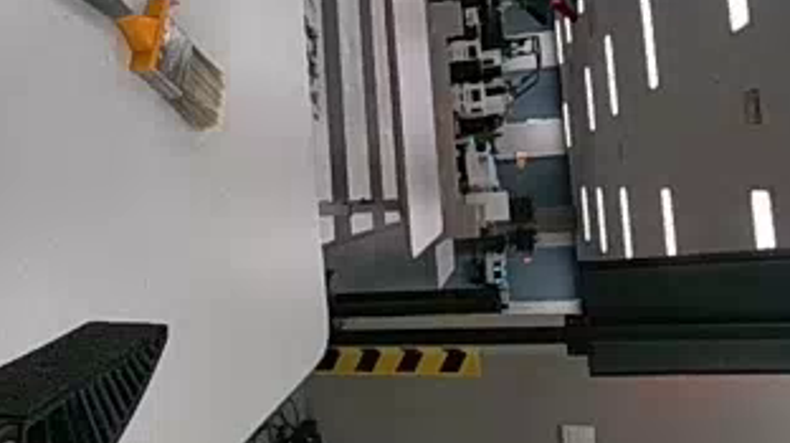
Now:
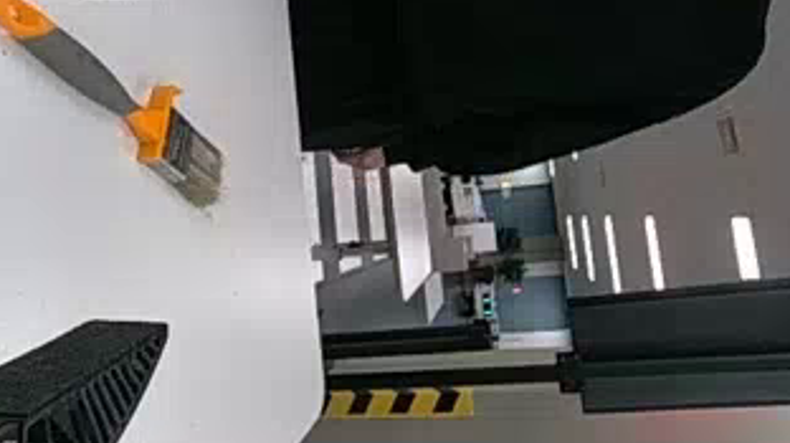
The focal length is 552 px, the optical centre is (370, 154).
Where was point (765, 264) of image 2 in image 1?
[783, 234]
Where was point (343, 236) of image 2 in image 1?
[354, 193]
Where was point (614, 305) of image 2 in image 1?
[626, 269]
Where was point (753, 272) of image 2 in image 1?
[769, 241]
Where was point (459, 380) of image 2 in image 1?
[467, 340]
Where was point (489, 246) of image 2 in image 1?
[502, 216]
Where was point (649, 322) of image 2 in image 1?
[660, 288]
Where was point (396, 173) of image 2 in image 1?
[409, 132]
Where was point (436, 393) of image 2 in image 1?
[443, 353]
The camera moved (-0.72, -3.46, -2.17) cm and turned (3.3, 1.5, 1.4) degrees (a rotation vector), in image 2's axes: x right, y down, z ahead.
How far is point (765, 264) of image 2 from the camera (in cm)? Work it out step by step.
In image 1: (783, 234)
Lens distortion: small
Without the rotation = (783, 234) rotated by (-3.3, -1.5, -1.4) degrees = (767, 255)
Shift in y = 255 - 264 = -9 px, too small to triangulate
Estimated depth ≈ 368.8 cm
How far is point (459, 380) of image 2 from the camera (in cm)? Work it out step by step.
In image 1: (467, 340)
Lens distortion: small
Without the rotation = (467, 340) rotated by (-3.3, -1.5, -1.4) degrees = (459, 373)
Shift in y = 373 - 380 = -7 px, too small to triangulate
Estimated depth ≈ 161.1 cm
